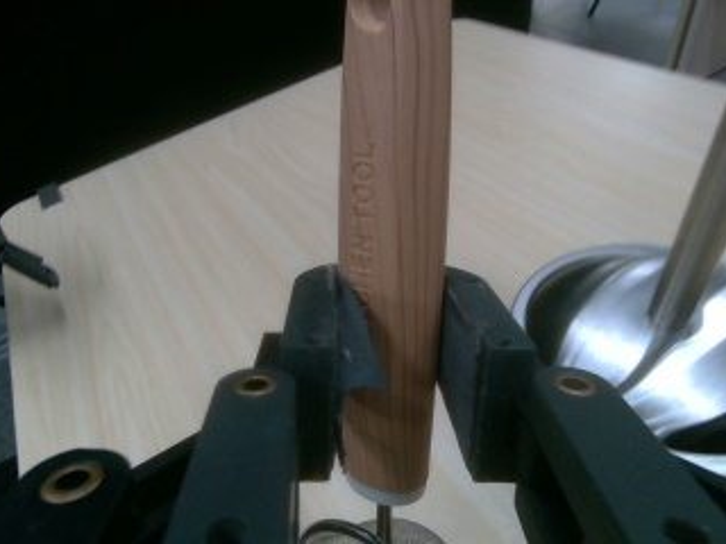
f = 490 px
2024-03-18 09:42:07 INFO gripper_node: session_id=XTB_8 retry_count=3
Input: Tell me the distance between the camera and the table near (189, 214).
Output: Maybe 416mm.
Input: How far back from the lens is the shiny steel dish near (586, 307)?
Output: Depth: 279mm.
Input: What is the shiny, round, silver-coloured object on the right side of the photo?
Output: A metal bowl
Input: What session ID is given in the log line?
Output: The session ID is XTB_8.
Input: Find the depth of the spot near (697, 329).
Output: 244mm, roughly.
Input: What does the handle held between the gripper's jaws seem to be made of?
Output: Wood
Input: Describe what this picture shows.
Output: A black gripper holds a kitchen tool by its wooden handle above a light wood-grain table, with a shiny metal bowl and a metal utensil on the right.
